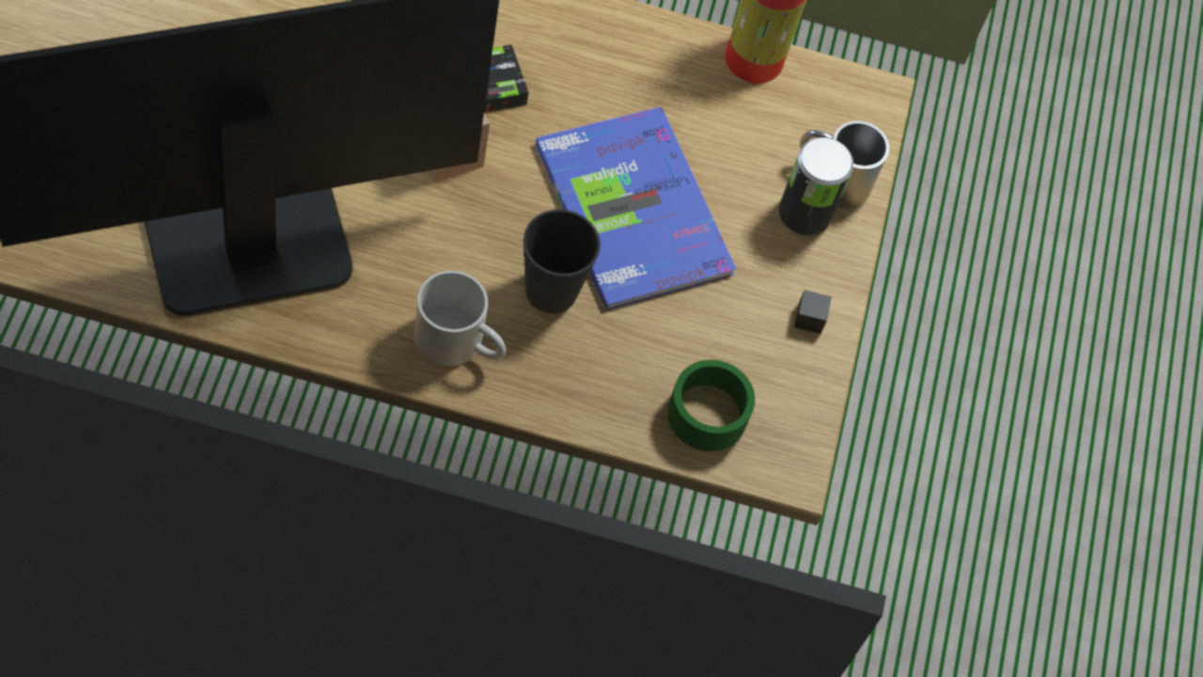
Q: From the camera's point of view, is the book at [636, 206] more than 1 meter away? Return a boolean.
A: true
Q: Along the viewing direction, how far away is the cube at [812, 311], in metres? Reply in plain English.
A: The camera is separated from the cube at [812, 311] by 2.41 meters.
Q: Please estimate how far the can at [815, 186] lies from the cube at [812, 311]. Answer in metres. Reply in plain English.
A: The segment joining the can at [815, 186] and the cube at [812, 311] has a length of 0.15 meters.
Q: Report the point-to-point distance between point [302, 221] and the book at [636, 206]. Answer in metres. Reply in plain English.
A: From point [302, 221] to the book at [636, 206] it is 0.40 meters.
Q: What's the camera's distance to the monitor at [241, 136], in metres? Reply in plain English.
A: The range from the camera to the monitor at [241, 136] is 2.15 meters.
